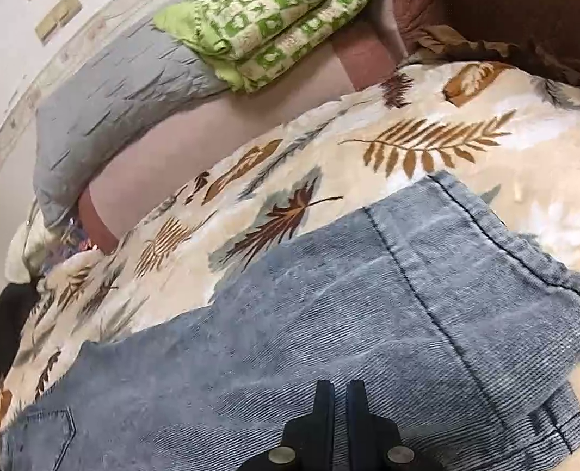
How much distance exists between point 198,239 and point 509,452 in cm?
38.1

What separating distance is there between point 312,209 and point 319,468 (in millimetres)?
261

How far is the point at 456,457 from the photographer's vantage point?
0.084 meters

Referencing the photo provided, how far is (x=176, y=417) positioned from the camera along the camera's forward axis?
181 mm

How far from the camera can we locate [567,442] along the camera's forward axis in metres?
0.067

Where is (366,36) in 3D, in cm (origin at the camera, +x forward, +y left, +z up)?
(60.0, -14.0, 42.8)

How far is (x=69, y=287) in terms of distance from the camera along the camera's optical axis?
65.5 centimetres

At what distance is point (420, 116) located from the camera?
358 millimetres

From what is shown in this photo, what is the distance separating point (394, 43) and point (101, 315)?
2.376 feet

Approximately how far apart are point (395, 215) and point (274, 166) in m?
0.296

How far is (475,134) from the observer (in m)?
0.275

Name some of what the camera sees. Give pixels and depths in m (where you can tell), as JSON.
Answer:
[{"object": "green checked quilt", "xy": [287, 11]}, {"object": "pink cushion", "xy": [178, 147], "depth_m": 0.664}, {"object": "grey pillow", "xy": [113, 87], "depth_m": 0.619}]

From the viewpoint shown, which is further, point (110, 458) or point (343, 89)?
point (343, 89)

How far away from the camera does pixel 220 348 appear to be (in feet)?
0.680

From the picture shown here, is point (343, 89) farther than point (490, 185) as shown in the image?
Yes

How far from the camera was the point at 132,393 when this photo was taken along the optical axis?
23.6cm

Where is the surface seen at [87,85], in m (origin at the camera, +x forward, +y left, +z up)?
(0.678, 0.522, 0.408)

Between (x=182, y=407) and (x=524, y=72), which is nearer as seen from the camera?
(x=182, y=407)
